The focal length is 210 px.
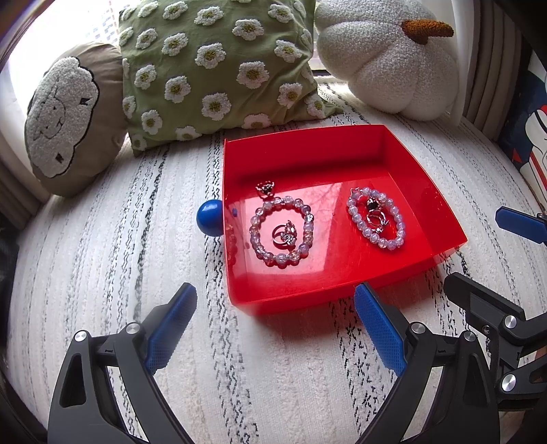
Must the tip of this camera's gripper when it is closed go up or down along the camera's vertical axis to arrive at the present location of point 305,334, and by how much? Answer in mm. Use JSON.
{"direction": "down", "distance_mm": 55}

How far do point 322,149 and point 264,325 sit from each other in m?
0.207

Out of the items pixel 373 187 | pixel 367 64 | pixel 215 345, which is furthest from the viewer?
pixel 367 64

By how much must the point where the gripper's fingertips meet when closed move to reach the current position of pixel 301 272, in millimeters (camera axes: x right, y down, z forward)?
(26, 6, 55)

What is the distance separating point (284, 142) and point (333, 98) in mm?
267

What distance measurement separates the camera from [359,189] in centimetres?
21.5

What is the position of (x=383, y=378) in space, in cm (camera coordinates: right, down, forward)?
(9.3, 12.8, 12.4)

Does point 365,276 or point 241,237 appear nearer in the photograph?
point 365,276

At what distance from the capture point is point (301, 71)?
0.265 m

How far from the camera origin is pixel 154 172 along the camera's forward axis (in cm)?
29.9

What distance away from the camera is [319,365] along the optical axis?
14.1cm

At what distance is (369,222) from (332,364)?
0.461 ft

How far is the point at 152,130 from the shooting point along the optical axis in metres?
0.291

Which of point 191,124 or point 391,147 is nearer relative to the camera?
point 391,147

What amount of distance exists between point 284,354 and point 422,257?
16.5cm

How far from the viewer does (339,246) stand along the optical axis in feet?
0.642

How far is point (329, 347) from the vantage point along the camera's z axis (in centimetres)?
14.9

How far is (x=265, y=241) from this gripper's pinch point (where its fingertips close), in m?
0.078

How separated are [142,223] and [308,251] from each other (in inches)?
8.42

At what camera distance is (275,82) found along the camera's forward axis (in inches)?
10.47

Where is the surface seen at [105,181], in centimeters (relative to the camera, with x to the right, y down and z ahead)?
(-33.9, -9.1, 31.8)

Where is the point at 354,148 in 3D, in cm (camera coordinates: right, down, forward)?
(10.6, -10.2, 24.4)

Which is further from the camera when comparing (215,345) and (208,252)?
(208,252)

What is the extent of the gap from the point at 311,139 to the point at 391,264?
165mm

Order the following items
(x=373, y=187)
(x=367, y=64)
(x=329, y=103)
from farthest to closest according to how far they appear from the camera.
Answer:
(x=329, y=103) → (x=367, y=64) → (x=373, y=187)

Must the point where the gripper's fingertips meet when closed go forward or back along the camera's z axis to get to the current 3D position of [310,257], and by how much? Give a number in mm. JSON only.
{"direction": "forward", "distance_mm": 62}

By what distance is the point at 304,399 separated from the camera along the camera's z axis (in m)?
0.125
